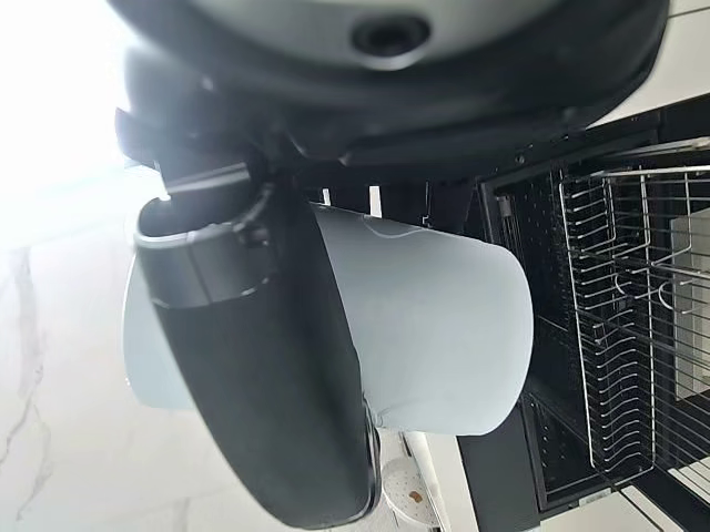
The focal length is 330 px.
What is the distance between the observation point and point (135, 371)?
98 millimetres

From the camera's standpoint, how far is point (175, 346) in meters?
0.060

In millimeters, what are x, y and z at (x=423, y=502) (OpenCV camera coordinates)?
(146, 477, 707)

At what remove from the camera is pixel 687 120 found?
1.293ft

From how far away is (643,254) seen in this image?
42.8cm

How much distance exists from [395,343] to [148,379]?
0.242ft

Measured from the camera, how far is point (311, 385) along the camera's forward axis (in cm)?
6.6

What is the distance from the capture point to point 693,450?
507mm

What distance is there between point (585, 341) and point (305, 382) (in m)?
0.520

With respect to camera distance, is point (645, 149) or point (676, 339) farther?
point (676, 339)

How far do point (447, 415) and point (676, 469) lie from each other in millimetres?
663

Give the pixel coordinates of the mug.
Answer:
(438, 334)

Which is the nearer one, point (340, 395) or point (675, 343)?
point (340, 395)

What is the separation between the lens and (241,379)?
6.2cm

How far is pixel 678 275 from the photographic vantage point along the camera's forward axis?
0.439 meters

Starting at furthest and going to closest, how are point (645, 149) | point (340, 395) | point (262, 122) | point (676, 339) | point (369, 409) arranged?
point (676, 339), point (645, 149), point (369, 409), point (340, 395), point (262, 122)

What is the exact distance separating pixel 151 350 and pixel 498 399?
0.343 feet

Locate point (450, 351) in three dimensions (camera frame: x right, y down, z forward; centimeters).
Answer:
(2.8, 2.2, 9.8)
